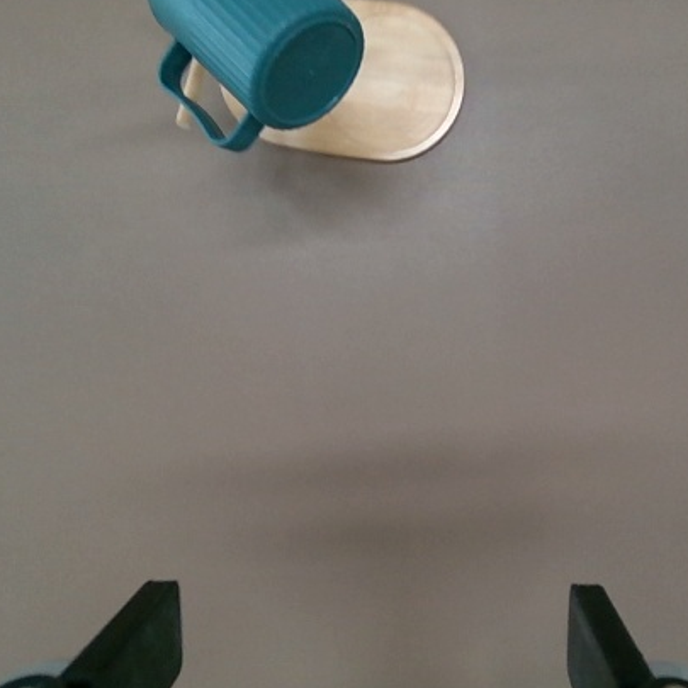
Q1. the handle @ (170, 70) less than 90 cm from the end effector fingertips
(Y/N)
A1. Y.

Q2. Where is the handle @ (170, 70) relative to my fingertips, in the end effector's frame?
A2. Left: 13.8 cm / up: 20.7 cm / forward: 24.5 cm.

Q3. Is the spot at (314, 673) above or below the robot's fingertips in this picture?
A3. Below.

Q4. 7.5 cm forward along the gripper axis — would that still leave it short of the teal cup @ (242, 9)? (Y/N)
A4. Y.

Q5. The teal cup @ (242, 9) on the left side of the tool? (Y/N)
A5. Y.

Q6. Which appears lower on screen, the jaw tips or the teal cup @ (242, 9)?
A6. The jaw tips.

